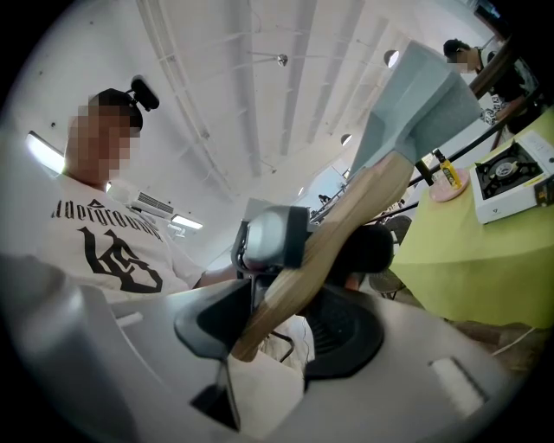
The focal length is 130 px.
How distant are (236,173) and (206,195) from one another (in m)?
1.19

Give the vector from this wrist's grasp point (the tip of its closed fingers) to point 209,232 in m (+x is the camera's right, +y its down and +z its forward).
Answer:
(-2.646, 0.627, 4.395)

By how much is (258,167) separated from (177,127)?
3.13 metres

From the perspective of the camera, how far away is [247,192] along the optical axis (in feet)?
16.24

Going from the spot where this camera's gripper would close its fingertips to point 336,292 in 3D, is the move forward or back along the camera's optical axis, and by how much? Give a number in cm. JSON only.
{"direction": "back", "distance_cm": 3.6}

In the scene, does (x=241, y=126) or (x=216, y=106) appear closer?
(x=216, y=106)

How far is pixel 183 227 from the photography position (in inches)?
106.62

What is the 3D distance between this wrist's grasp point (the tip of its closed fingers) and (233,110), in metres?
3.22

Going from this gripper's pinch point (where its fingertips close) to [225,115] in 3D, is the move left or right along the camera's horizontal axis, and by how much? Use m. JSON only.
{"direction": "left", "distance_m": 1.115}

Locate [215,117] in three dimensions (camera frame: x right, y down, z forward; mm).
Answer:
(-1272, -1899, 2053)

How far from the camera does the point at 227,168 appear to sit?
348.9 cm

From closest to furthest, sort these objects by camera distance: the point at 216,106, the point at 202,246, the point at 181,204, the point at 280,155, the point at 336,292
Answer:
1. the point at 336,292
2. the point at 216,106
3. the point at 181,204
4. the point at 202,246
5. the point at 280,155

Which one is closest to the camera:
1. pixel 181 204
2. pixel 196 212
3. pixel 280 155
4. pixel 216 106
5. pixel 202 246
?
pixel 216 106

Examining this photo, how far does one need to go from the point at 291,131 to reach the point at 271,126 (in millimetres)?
897

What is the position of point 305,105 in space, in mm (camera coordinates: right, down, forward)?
(819, -3546, 3517)

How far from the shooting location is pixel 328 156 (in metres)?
5.69

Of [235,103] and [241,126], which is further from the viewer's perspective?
[241,126]

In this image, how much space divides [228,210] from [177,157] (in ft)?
9.57

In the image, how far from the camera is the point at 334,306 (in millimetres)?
69

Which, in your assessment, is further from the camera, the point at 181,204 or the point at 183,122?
the point at 181,204

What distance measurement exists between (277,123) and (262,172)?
1920 mm

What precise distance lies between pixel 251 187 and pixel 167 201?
119.15 inches

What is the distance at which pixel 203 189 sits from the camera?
10.674ft

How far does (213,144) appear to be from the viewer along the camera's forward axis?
236.6 centimetres

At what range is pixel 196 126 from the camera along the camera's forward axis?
1.78 m

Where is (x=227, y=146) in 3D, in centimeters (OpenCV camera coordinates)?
(-131.1, -167.6, 290.1)

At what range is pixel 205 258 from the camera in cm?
425.0
